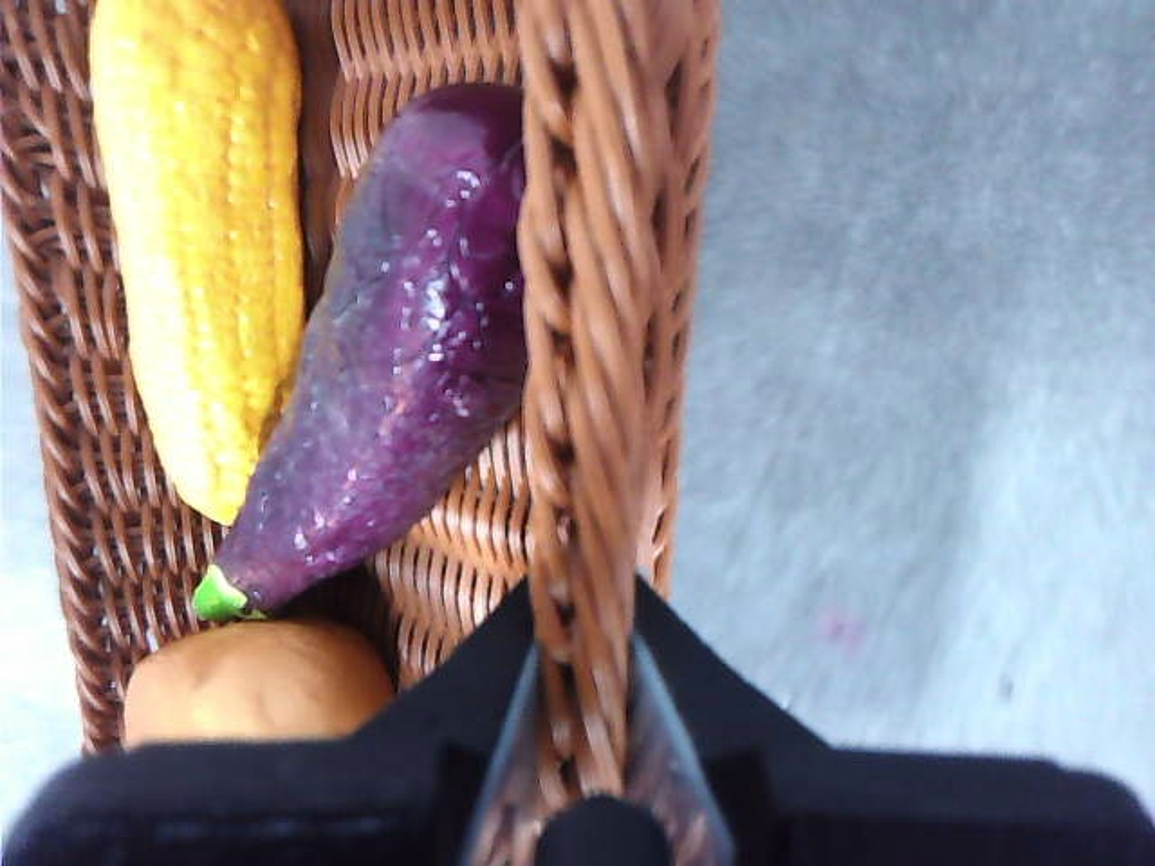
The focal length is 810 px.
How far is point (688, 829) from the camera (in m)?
0.07
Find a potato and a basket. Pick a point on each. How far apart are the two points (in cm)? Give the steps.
Potato: at (255, 682), depth ≈ 19.1 cm
Basket: at (587, 361), depth ≈ 9.7 cm
Difference in the image plane ≈ 10.3 cm
Depth difference = 19.1 - 9.7 = 9.4 cm
Straight-line distance = sqrt(difference in the image plane^2 + depth difference^2) = sqrt(10.3^2 + 9.4^2) = 13.9 cm
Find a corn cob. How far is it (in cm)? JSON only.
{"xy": [195, 237], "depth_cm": 18.1}
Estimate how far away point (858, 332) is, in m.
0.18
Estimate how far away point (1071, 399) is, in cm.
16.3
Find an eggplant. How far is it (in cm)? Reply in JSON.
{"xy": [388, 361], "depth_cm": 13.5}
